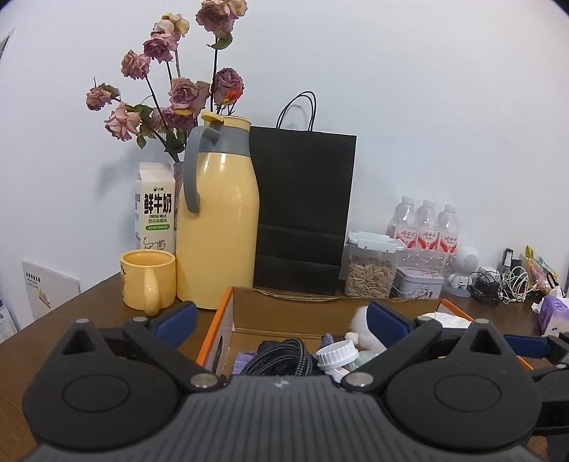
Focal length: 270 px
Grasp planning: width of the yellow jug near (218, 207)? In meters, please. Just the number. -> 0.131
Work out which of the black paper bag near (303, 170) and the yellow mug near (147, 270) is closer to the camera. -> yellow mug
